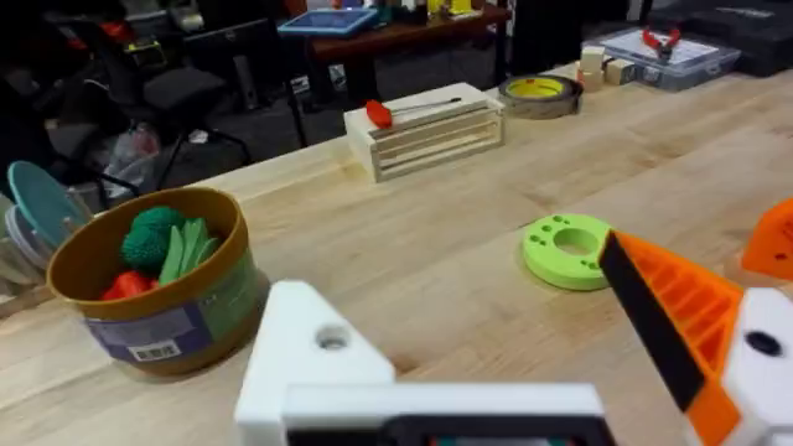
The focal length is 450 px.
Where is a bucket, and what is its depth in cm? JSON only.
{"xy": [169, 328], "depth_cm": 31.7}
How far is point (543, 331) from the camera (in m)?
0.355
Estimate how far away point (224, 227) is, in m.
0.400
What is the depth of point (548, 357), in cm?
33.7
